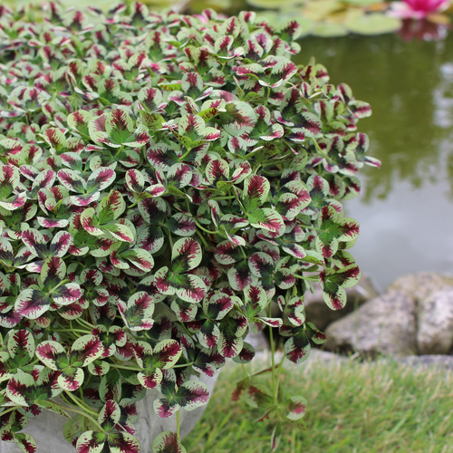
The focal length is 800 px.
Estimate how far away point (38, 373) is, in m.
0.51
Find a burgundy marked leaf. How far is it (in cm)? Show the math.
Position in the image: (338, 284)
Opposite edges: (326, 303), (354, 264)
Apparent span = √((354 − 326)² + (303 − 264)²) = 48 px
Real span ≈ 3.3 cm
Distance = focal length × real span ÷ apparent span = 800 × 3.3 ÷ 48 = 55.0 cm
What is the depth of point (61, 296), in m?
0.50
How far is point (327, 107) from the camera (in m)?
0.61
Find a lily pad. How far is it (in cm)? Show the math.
Position in the image: (372, 24)
Opposite edges: (344, 24), (400, 24)
Apparent span = 400 − 344 = 56 px
Real span ≈ 16.3 cm
Distance = focal length × real span ÷ apparent span = 800 × 16.3 ÷ 56 = 232.9 cm
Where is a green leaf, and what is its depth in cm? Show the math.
Position in the image: (110, 207)
Opposite edges: (100, 224), (120, 193)
Apparent span = √((120 − 100)² + (224 − 193)²) = 37 px
Real span ≈ 2.3 cm
Distance = focal length × real span ÷ apparent span = 800 × 2.3 ÷ 37 = 49.7 cm
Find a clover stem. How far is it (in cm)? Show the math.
Position in the image: (273, 360)
Opposite edges: (269, 303), (275, 405)
Apparent span = √((275 − 269)² + (405 − 303)²) = 102 px
Real span ≈ 7.7 cm
Distance = focal length × real span ÷ apparent span = 800 × 7.7 ÷ 102 = 60.4 cm
